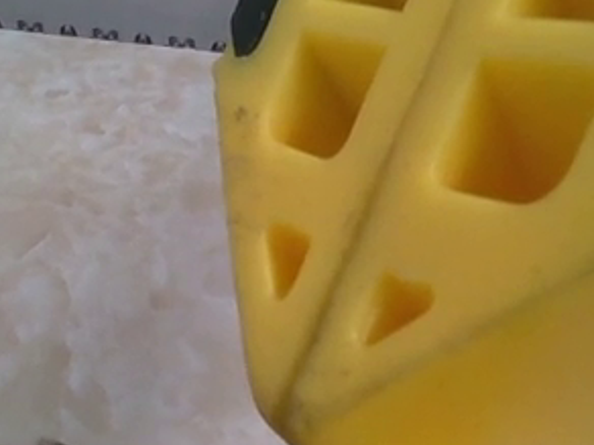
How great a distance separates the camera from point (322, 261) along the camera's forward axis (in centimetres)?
6.5

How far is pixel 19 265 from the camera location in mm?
354

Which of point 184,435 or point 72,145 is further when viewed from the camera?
point 72,145

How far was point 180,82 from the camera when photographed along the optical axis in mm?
506

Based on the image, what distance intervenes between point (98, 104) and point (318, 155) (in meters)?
0.420

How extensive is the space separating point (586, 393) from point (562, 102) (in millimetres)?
22

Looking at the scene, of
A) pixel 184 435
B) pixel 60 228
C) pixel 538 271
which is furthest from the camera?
pixel 60 228

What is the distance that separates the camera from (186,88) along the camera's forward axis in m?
0.501

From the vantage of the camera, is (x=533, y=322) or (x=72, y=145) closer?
(x=533, y=322)

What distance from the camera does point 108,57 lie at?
527mm

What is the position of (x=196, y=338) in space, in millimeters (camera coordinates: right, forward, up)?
(-41, 325, -48)

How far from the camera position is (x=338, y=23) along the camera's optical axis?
7.1 cm

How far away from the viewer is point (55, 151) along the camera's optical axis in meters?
0.431

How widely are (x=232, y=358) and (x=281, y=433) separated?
257 millimetres

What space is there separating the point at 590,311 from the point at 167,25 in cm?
60.0

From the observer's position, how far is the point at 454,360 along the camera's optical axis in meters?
0.056

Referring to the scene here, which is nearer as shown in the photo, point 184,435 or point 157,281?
point 184,435

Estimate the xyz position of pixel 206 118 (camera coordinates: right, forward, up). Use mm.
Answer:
(-53, 473, 59)

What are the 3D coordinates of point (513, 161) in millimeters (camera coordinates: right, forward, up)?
(17, 66, 5)

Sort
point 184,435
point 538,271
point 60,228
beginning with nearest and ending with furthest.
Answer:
point 538,271 < point 184,435 < point 60,228

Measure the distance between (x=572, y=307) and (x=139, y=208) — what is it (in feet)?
1.170

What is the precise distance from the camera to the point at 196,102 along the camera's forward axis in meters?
0.488

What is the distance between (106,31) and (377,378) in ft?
2.003
